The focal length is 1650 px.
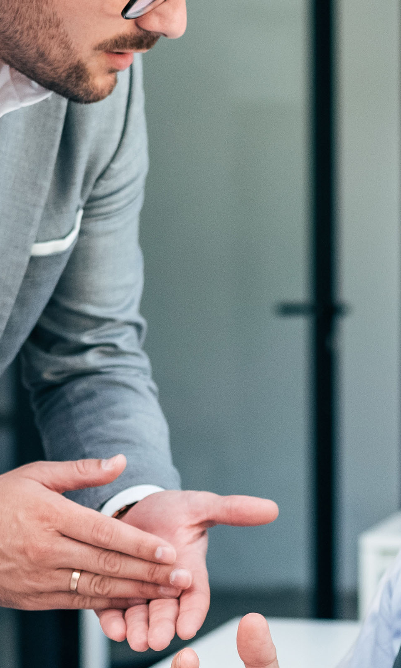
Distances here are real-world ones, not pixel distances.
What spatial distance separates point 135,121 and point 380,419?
16.5 ft

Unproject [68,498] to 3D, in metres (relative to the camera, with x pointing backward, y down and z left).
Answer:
(-1.74, 0.17, 0.14)

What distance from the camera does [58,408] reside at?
191 cm

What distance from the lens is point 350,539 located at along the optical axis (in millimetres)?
6831

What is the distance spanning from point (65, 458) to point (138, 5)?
0.57 meters

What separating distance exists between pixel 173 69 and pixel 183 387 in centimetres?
100

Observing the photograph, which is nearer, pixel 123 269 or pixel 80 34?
pixel 80 34

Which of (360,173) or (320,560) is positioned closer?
(320,560)

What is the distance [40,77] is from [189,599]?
1.67 ft

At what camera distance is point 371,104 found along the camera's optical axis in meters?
6.75

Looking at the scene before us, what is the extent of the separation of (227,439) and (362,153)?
180 centimetres

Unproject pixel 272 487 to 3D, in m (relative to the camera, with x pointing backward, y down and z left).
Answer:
(-5.50, 0.51, -0.24)

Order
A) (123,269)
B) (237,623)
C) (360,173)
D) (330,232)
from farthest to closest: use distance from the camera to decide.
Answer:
(360,173), (330,232), (123,269), (237,623)

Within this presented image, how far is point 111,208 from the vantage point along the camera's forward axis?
188 cm

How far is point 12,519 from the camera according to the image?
5.06 feet

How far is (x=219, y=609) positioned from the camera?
5.78 m

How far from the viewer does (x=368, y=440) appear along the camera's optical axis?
6867 mm

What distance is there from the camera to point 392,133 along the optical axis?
6.70 meters

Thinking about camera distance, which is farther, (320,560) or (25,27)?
(320,560)

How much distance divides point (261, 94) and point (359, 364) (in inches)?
76.2

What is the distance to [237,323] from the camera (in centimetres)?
523

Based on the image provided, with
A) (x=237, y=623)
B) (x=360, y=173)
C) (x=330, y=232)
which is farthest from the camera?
(x=360, y=173)

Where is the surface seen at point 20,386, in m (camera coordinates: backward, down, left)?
(-4.74, 0.15, 0.51)
